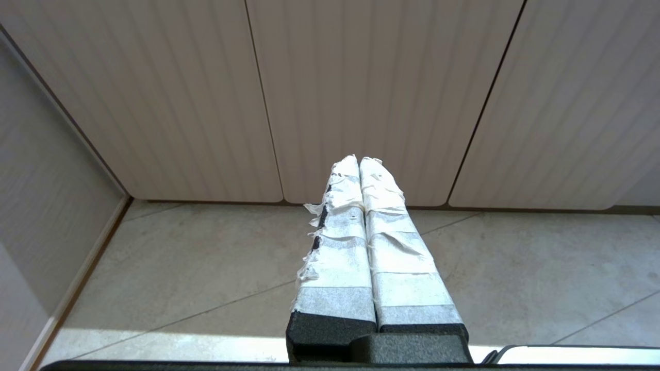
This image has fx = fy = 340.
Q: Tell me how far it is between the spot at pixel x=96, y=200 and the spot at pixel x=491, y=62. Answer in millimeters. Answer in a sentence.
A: The 3D distance between the spot at pixel x=96, y=200 and the spot at pixel x=491, y=62 comes to 934 millimeters.
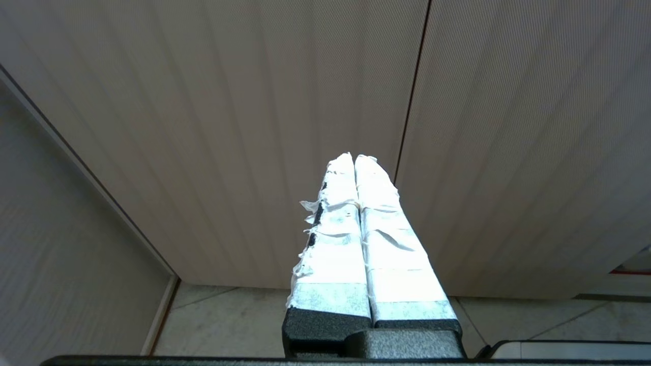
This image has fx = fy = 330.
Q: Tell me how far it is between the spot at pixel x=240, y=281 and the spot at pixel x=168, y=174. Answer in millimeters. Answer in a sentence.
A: The 3D distance between the spot at pixel x=240, y=281 and the spot at pixel x=168, y=174 comes to 347 millimeters.
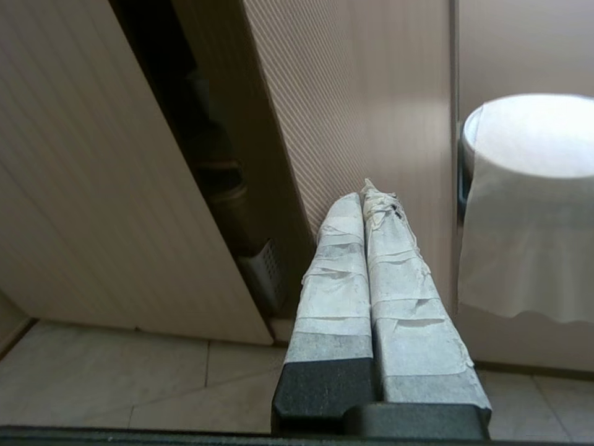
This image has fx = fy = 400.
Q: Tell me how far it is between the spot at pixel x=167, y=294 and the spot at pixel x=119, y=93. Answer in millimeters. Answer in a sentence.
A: The 3D distance between the spot at pixel x=167, y=294 and the spot at pixel x=119, y=93 comes to 499 millimeters.
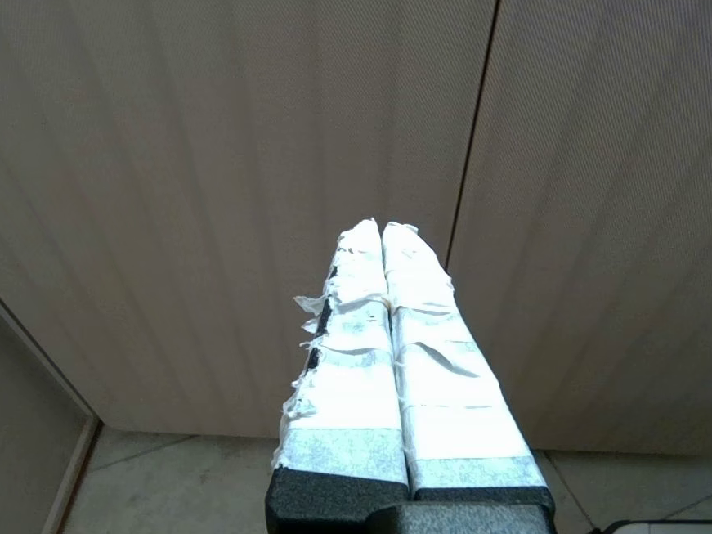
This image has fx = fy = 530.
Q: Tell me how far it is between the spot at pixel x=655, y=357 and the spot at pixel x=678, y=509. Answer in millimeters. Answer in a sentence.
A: The 3D distance between the spot at pixel x=655, y=357 and the spot at pixel x=678, y=509 comes to 322 millimeters.
